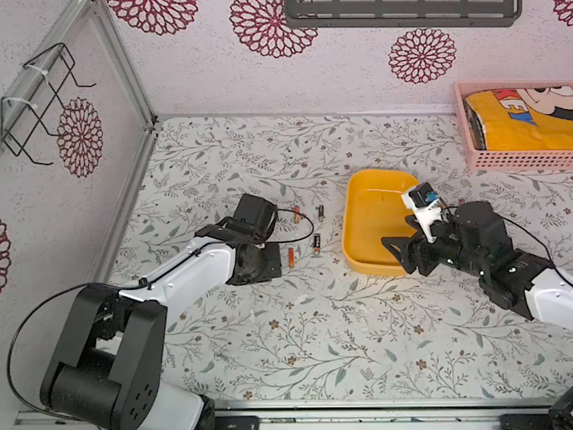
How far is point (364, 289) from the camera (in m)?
0.93
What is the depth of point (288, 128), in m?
1.22
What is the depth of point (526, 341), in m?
0.86
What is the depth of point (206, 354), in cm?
85.0
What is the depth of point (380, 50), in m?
1.14
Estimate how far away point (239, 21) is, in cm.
106.5
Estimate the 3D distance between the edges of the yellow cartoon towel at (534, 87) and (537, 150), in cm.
20.7
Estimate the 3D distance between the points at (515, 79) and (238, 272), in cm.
89.7
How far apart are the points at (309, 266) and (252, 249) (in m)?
0.30
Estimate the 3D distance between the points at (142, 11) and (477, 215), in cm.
86.5
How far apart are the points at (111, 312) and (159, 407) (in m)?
0.15
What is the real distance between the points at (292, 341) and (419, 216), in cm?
35.6
